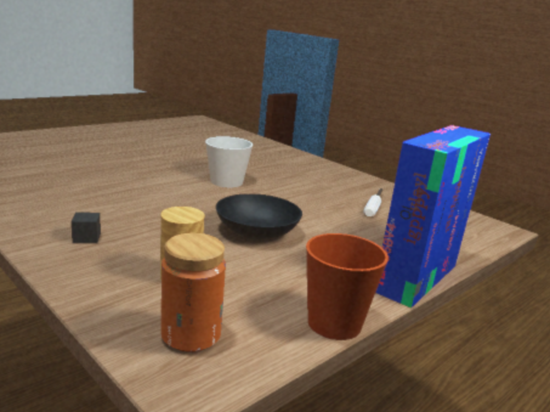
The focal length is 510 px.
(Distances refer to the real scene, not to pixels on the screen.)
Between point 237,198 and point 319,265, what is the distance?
33.6cm

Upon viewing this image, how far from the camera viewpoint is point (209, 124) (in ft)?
4.752

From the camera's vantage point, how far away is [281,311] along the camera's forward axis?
60.0 cm

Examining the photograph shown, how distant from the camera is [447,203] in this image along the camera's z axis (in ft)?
2.039

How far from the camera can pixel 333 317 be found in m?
0.545

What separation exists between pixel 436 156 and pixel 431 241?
108 millimetres

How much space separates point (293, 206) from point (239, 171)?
0.622 feet

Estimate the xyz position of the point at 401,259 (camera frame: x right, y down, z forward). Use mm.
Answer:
(154, 65, 627)

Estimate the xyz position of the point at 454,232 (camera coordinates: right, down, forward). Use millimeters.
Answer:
(242, 36, 693)

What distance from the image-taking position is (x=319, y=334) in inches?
22.19

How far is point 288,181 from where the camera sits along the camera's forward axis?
1.047 meters

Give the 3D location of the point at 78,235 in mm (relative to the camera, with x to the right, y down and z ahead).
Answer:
(-272, 40, 702)

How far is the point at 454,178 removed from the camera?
613 mm

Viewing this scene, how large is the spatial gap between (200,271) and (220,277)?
0.076 ft

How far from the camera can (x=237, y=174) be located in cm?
97.1

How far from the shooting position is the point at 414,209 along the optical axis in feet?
1.973
